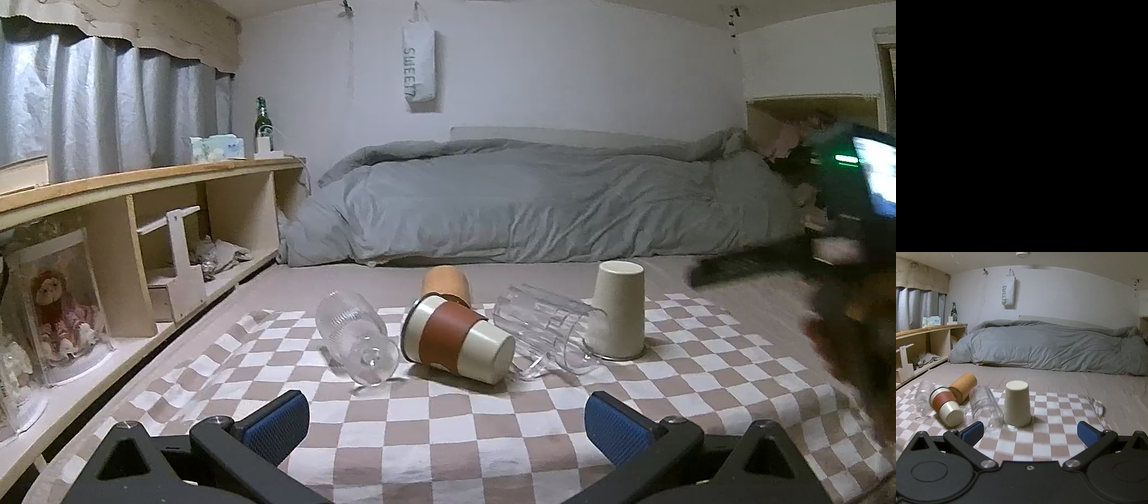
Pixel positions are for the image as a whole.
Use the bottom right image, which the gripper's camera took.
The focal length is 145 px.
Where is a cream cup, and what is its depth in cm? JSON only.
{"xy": [1017, 405], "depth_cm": 34.4}
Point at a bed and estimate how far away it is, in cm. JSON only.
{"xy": [1125, 391], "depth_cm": 75.3}
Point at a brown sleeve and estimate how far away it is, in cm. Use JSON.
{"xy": [943, 399], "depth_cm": 33.0}
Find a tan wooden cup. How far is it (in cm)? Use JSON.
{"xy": [964, 387], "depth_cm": 43.5}
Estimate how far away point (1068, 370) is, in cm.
105.7
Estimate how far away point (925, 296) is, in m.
0.881
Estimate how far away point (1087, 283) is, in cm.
112.5
